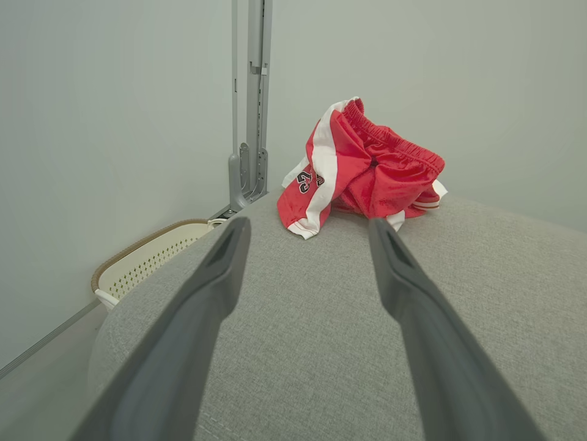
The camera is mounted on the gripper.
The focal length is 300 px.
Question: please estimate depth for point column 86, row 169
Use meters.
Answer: about 0.506 metres

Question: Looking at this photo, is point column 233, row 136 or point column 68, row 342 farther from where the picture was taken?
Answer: point column 233, row 136

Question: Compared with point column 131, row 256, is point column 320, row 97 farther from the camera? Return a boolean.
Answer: true

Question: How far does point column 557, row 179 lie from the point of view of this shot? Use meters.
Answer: about 0.661 metres

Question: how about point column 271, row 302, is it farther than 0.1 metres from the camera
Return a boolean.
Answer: true

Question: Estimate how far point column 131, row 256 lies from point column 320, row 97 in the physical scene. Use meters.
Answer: about 0.639 metres

